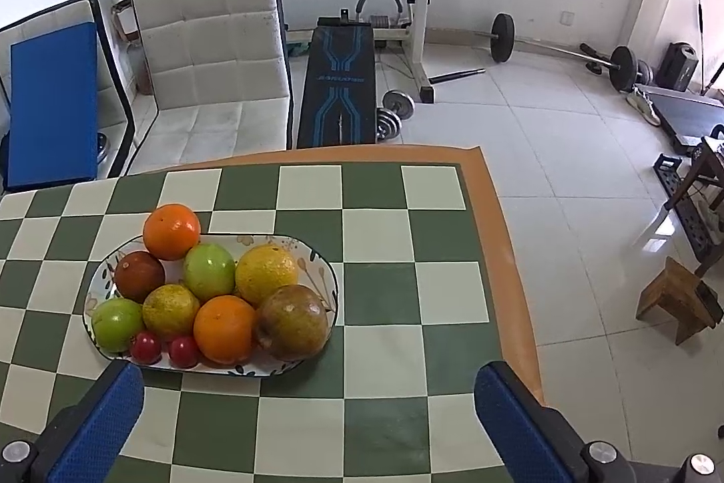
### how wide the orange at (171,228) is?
62 mm, roughly.

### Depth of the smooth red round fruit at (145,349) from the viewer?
Its depth is about 364 mm.

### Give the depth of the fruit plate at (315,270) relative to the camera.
Somewhere near 429 mm.

